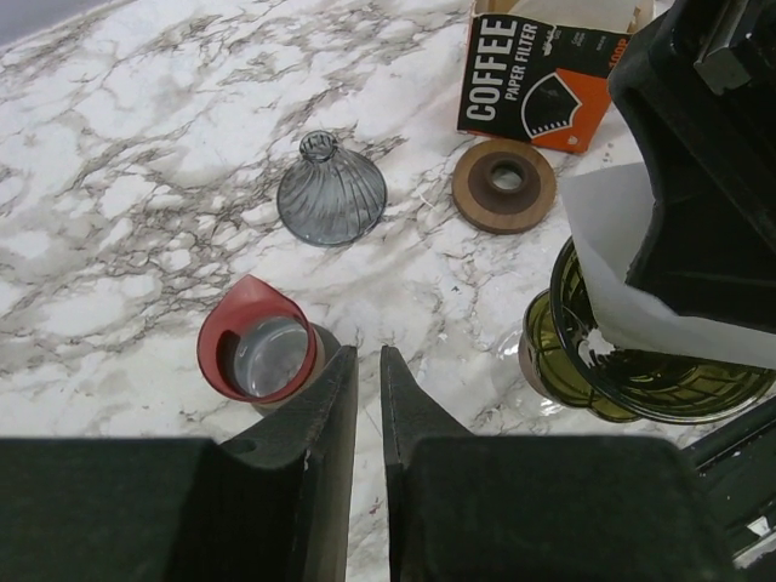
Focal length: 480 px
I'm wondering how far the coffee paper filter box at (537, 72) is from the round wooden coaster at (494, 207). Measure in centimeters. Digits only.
12.2

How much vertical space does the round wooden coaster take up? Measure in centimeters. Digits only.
2.4

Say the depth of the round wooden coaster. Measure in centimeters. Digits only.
45.0

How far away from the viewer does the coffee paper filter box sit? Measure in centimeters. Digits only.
40.9

